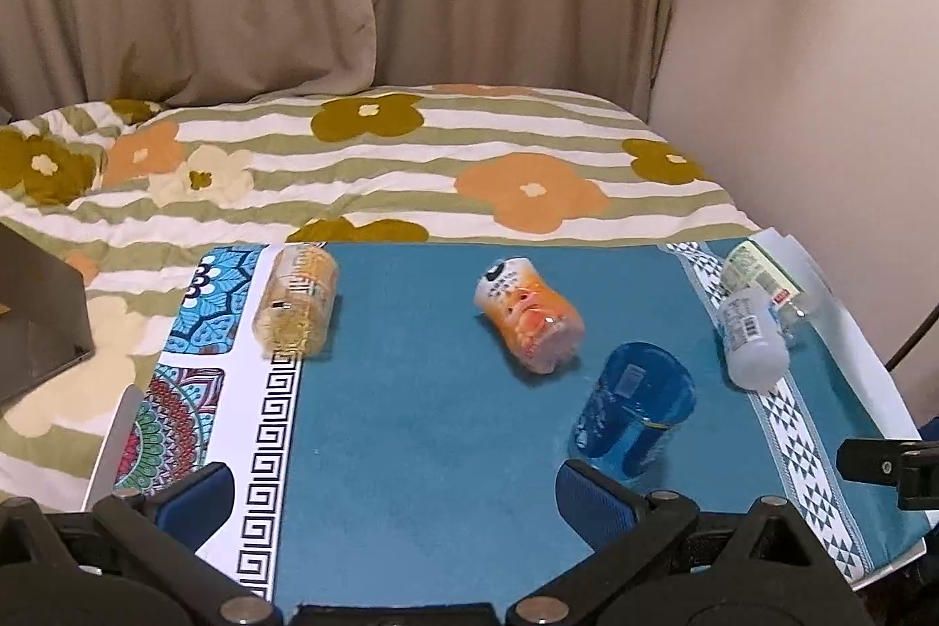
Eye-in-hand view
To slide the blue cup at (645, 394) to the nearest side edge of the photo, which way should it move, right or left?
Right
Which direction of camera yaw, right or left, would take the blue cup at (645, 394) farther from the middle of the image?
Left
